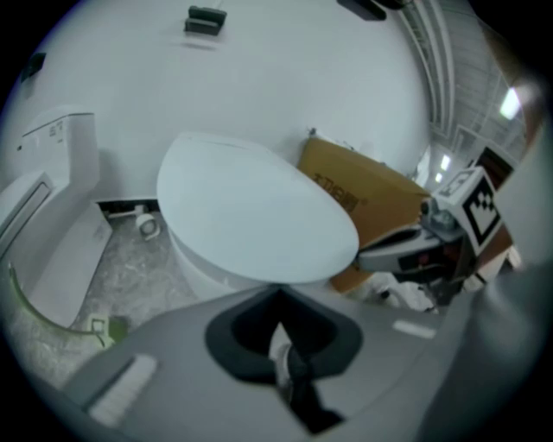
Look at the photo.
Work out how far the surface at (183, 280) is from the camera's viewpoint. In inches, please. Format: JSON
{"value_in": 18.0}
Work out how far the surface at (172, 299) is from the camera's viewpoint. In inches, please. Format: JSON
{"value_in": 15.3}
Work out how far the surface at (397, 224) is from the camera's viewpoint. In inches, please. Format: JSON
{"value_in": 16.2}
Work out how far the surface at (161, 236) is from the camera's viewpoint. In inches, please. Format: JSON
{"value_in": 22.1}
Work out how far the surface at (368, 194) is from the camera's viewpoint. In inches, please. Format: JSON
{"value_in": 20.0}
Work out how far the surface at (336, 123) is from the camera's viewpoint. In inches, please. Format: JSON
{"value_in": 31.8}
